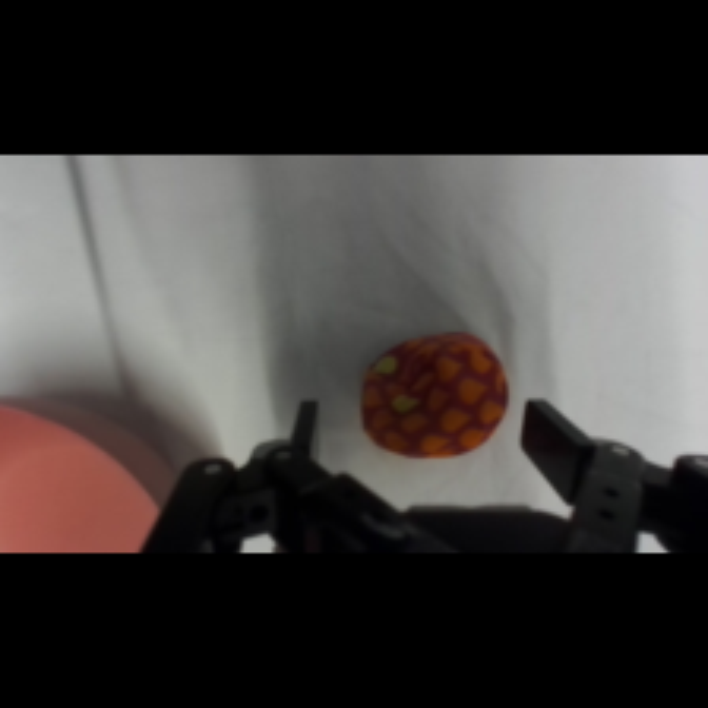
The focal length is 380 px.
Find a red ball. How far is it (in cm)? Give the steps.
Position in the image: (434, 393)
Opposite edges: (361, 395), (507, 395)
Apparent size = 507 - 361 = 146 px
Real size ≈ 6.4 cm
Depth = focal length * real size / apparent size = 380 * 6.4 / 146 = 16.7 cm
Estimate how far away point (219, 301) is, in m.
0.199
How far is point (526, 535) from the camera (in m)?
0.079
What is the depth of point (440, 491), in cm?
21.4
